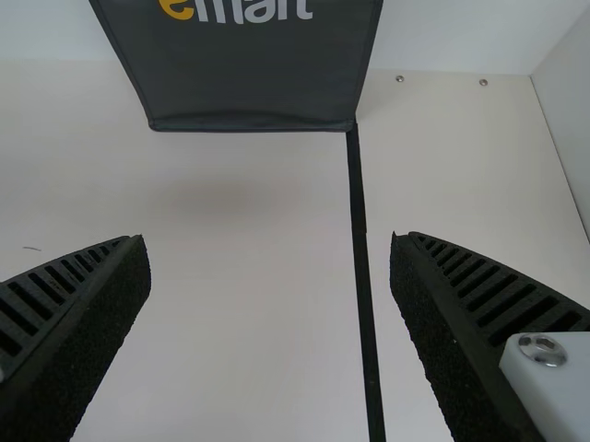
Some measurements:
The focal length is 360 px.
(1) Looking at this photo, what's the depth of the spot at pixel (502, 246)? Reply in plain English.
Solution: Depth: 47.6 cm.
(2) Taking depth into account, what's the distance between the spot at pixel (324, 156) and the spot at pixel (263, 185)? Reply in plain English.
Solution: 10.0 cm
(3) What's the as-the-crow-flies distance from the spot at pixel (502, 246) to the spot at pixel (499, 161)? Reply in plain English.
Solution: They're about 13.6 cm apart.
(4) depth from camera for the spot at pixel (376, 124)
Reply in plain English.
Solution: Depth: 54.9 cm.
(5) How far do you reckon the spot at pixel (376, 124) is from the spot at pixel (467, 60)? Reply in plain English.
Solution: Best guess: 19.6 cm.
(6) In this picture, how far from the camera is the spot at pixel (467, 60)? Reply in plain English.
Solution: I'd say 58.0 cm.
(7) Work out how far the spot at pixel (324, 156) is from the camera's viewpoint. Reply in plain English.
Solution: Depth: 52.0 cm.
